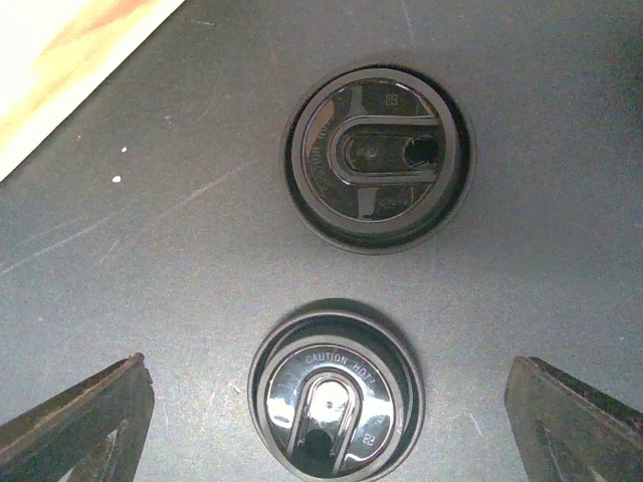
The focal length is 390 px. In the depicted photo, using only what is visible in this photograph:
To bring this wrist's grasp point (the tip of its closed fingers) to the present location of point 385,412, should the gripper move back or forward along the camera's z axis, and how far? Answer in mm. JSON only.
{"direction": "forward", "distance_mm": 81}

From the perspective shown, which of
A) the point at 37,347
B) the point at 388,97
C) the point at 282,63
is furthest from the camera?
the point at 37,347

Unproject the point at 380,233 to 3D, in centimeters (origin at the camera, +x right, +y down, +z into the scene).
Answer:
(2.6, -0.4, 16.6)

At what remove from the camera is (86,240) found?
0.230 meters

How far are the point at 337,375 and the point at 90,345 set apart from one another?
0.495ft

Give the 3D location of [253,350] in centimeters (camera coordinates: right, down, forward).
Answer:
(-3.4, 5.8, 20.9)

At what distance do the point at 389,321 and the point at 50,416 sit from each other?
153 millimetres

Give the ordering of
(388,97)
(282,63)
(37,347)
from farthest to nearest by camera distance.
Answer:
(37,347)
(282,63)
(388,97)

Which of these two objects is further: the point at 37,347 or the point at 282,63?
the point at 37,347

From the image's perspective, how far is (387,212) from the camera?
165 mm

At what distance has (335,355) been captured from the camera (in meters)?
0.181

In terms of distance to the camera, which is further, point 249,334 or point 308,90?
point 249,334

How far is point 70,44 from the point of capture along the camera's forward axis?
185 millimetres

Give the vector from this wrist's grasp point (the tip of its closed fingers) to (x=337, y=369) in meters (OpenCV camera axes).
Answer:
(0.006, 0.025, 0.085)

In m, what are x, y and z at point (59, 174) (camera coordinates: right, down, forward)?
(-0.155, -0.041, 0.234)

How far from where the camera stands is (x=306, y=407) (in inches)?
7.30

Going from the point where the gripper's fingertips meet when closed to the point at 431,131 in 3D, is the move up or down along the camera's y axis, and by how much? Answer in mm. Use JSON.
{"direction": "up", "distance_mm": 79}

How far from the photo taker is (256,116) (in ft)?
0.683

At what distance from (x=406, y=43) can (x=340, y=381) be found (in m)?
0.166

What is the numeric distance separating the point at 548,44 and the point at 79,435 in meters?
0.223

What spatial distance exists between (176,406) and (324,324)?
10.1cm

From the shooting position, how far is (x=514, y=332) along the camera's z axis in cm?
18.3

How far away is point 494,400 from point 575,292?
0.204 feet

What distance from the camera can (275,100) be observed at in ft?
0.676

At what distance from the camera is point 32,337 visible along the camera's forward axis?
238 mm

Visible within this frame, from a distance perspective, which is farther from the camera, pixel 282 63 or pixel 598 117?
pixel 282 63

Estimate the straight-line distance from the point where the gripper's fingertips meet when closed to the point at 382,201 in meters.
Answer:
0.090
